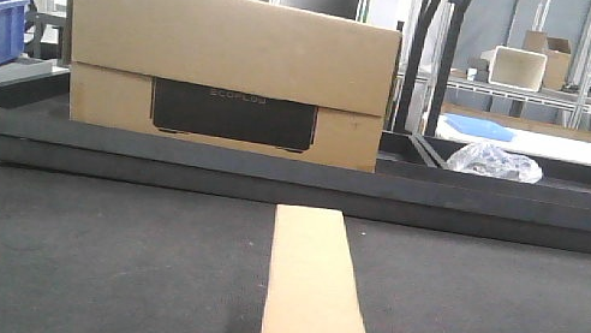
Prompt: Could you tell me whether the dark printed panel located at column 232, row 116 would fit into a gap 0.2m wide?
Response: yes

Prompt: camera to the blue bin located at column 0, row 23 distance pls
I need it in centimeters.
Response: approximately 157.2cm

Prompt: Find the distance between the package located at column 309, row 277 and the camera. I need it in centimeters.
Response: approximately 36.2cm

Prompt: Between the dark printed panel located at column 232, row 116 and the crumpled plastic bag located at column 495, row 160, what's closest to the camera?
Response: the dark printed panel

